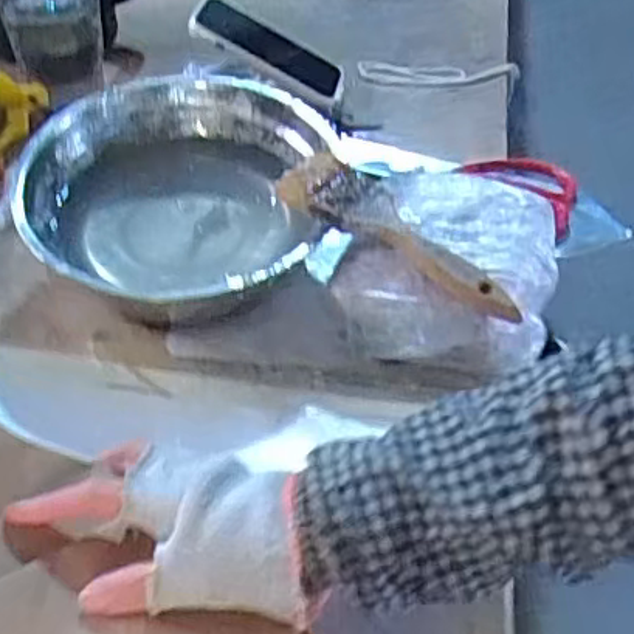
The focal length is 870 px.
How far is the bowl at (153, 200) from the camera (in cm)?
65.3
